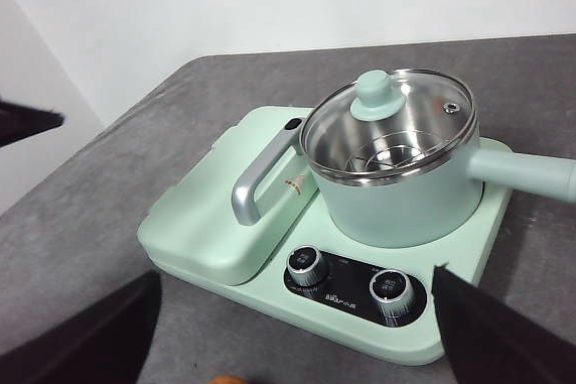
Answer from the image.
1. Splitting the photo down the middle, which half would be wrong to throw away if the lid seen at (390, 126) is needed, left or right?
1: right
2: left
1
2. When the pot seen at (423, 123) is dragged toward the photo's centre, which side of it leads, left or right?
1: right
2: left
2
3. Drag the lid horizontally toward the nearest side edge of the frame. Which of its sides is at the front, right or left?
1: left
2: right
2
